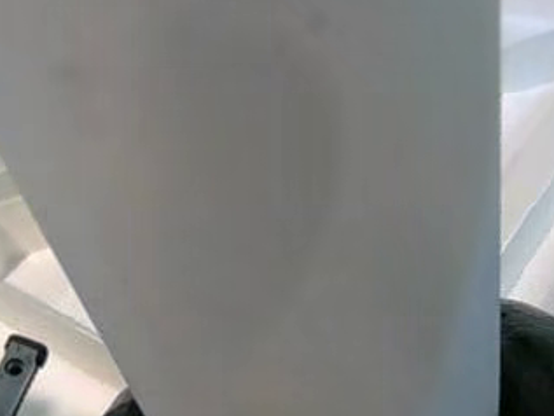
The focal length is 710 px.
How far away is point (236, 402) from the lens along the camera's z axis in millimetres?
56

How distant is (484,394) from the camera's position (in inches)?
2.49

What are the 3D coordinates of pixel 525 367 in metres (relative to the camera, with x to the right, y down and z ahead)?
(0.024, 0.015, 0.067)

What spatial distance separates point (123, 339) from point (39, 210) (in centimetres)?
1.2

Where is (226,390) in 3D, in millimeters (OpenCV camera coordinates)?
(-4, 15, 55)

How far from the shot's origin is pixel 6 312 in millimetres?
271

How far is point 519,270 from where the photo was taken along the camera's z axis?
0.27m

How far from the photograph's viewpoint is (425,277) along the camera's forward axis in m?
0.06

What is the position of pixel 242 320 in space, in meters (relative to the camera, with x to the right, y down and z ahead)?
(-0.003, 0.009, 0.053)

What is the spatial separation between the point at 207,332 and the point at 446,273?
0.063 feet

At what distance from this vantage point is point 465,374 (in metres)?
0.06

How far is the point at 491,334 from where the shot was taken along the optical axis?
62 mm

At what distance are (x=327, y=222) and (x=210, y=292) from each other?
0.033 ft

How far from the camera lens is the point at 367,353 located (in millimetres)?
55

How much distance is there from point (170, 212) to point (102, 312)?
11mm

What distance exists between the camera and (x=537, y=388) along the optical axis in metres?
0.07
